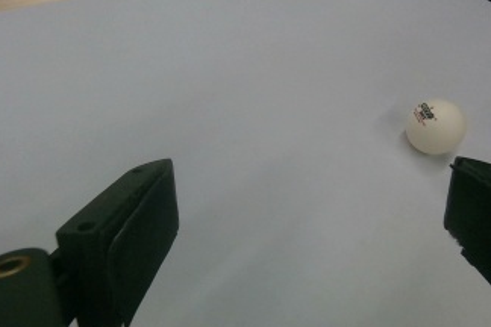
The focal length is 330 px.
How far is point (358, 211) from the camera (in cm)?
20.9
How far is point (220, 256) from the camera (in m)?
0.176
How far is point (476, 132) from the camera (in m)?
0.275
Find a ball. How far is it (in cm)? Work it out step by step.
Location: (434, 126)
Edges: (423, 153), (449, 102)
Apparent size = sqrt((449 - 423)^2 + (153 - 102)^2) = 57 px
Actual size ≈ 3.9 cm
Depth = focal length * actual size / apparent size = 330 * 3.9 / 57 = 22.6 cm
